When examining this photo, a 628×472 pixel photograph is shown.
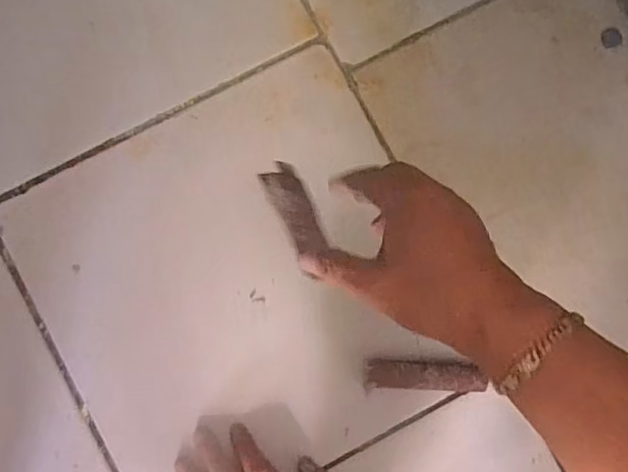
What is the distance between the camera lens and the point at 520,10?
18.89 inches

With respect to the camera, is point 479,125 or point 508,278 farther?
point 479,125

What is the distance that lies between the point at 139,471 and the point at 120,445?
2.6 cm

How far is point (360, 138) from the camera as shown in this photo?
47.2 centimetres

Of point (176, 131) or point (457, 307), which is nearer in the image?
point (457, 307)

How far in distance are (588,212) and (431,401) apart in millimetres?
213

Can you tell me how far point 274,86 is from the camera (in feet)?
1.556

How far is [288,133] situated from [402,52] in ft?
0.395

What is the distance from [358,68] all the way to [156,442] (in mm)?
356

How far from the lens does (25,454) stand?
1.459ft

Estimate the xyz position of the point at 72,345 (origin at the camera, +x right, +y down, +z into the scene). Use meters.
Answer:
(-0.199, 0.091, 0.451)

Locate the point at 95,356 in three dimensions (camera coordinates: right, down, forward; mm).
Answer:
(-181, 100, 452)

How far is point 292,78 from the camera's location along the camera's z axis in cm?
47.5

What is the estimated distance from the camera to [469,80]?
48.0cm

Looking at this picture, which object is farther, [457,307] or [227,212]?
[227,212]

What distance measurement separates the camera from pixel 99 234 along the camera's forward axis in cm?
46.1

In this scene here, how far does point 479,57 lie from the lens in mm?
479

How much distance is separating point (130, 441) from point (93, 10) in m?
0.364

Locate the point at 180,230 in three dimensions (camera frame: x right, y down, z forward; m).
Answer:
(-0.114, -0.005, 0.467)

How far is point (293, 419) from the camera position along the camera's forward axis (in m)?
0.455

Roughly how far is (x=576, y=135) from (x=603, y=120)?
26 millimetres
